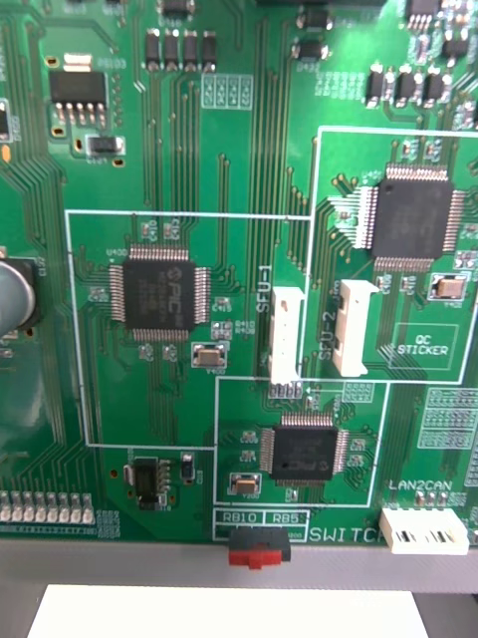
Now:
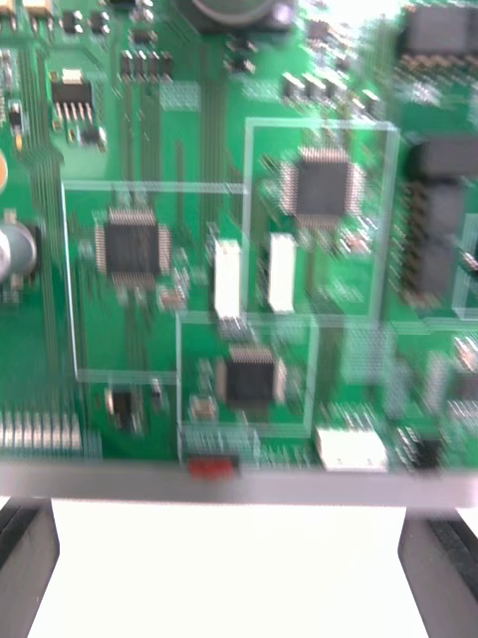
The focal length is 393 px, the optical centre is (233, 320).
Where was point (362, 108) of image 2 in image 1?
[474, 113]
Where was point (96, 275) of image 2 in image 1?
[111, 327]
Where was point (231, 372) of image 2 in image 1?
[281, 443]
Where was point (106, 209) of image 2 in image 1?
[125, 243]
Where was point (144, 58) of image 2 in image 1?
[180, 40]
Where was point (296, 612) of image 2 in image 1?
[308, 625]
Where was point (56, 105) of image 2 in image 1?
[56, 103]
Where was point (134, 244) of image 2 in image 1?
[163, 289]
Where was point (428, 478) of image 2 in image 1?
out of view
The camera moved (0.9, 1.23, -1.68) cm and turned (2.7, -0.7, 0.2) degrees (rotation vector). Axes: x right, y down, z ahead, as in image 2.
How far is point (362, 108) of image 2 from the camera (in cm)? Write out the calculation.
In image 1: (474, 113)
Lens distortion: small
Without the rotation = (474, 113) rotated by (-2.7, 0.7, -0.2) degrees = (474, 134)
Shift in x = 474 - 362 = 112 px
Pixels from centre = 474 - 233 = 241 px
Depth = (focal length * move right - pixels from centre * move ahead) / shift = (393 * 0.9 - 241 * (-1.68)) / 112 = (353.7 - (-404.88)) / 112 = 758.58 / 112 = 6.8 cm
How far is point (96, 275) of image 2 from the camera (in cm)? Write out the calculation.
In image 1: (111, 327)
Lens distortion: small
Without the rotation = (111, 327) rotated by (-2.7, 0.7, -0.2) degrees = (116, 346)
Shift in y = 346 - 275 = 71 px
Pixels from centre = 346 - 320 = 26 px
Depth = (focal length * move down - pixels from centre * move ahead) / shift = (393 * 1.23 - 26 * (-1.68)) / 71 = (483.39 - (-43.68)) / 71 = 527.07 / 71 = 7.4 cm
